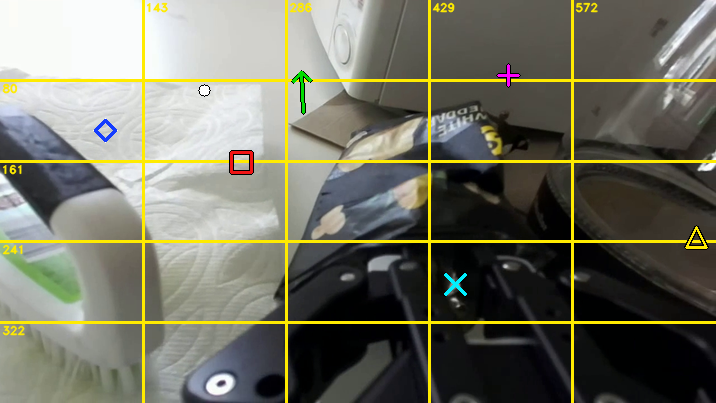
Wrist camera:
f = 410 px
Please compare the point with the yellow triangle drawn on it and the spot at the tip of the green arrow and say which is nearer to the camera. The point with the yellow triangle drawn on it
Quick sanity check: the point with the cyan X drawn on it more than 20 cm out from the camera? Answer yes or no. No
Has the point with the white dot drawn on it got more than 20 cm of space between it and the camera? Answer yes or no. Yes
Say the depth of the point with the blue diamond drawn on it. 24.2 cm
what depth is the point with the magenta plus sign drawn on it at 35.2 cm
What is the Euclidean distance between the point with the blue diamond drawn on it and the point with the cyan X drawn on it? 22.0 cm
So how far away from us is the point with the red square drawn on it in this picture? 20.7 cm
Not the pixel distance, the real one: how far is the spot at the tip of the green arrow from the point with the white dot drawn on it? 13.5 cm
